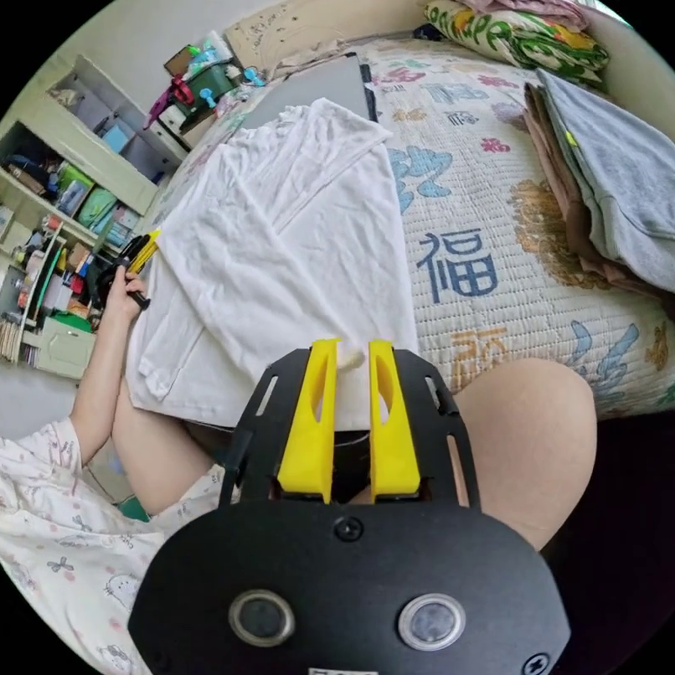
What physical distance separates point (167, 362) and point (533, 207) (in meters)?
0.622

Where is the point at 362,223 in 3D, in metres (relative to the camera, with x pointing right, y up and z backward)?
(0.030, 0.148, -0.285)

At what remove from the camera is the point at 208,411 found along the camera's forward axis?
0.294 metres

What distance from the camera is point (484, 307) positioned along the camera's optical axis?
225mm

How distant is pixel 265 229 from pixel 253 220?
4.3 cm

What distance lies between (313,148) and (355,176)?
15.3 centimetres

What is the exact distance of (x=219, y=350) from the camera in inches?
12.23

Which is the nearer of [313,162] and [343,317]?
[343,317]

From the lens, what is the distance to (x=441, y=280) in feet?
0.821

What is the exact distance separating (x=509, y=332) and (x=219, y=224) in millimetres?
500

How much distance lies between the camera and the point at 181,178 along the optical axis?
77.0 centimetres

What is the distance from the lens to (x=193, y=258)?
0.396 meters

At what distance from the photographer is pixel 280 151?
0.422 m

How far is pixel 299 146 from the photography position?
15.66 inches

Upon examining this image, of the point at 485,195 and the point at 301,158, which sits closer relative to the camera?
the point at 485,195

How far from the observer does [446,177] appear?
0.293 metres

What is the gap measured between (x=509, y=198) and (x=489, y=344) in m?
0.220

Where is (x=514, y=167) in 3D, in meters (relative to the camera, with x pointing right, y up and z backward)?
(0.274, 0.275, -0.250)

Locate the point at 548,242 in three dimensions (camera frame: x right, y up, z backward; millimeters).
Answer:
(262, 124, -209)

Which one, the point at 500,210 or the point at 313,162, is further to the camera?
the point at 313,162
